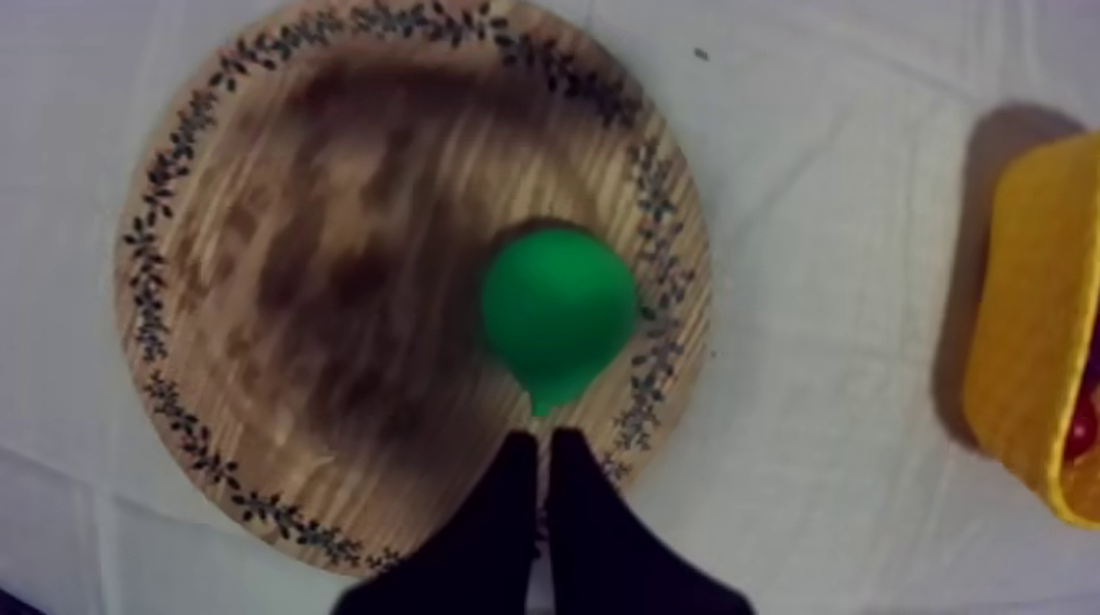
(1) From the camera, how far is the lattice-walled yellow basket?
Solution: ~25.6 centimeters
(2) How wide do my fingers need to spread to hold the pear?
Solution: ~6.4 centimeters
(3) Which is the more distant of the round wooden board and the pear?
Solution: the round wooden board
